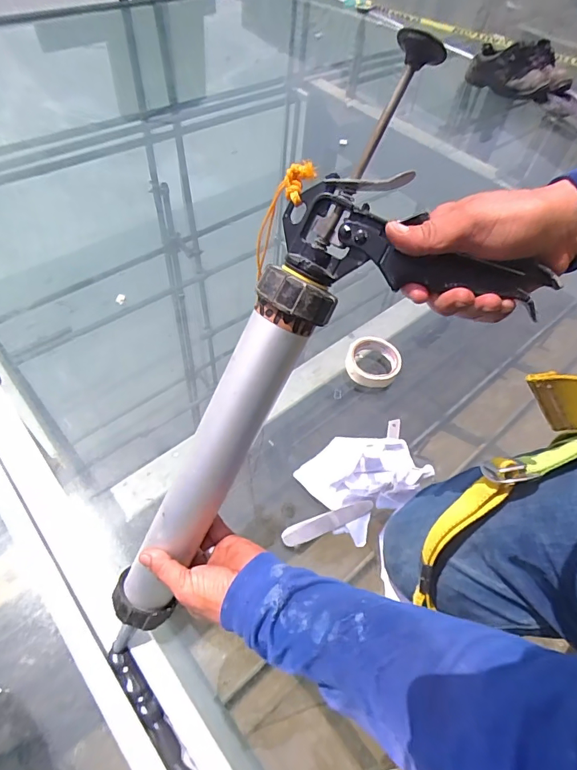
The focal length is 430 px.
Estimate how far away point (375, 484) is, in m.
0.60
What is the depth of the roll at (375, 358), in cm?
74.1
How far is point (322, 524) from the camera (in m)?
0.58
